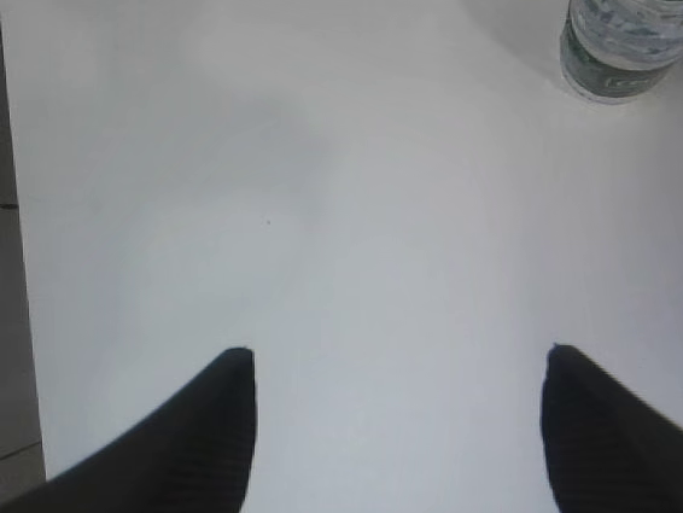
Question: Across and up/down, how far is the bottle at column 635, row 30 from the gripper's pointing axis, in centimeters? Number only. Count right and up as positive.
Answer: (+9.6, +6.2)

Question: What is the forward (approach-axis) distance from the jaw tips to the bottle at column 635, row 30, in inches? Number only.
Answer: 5.9

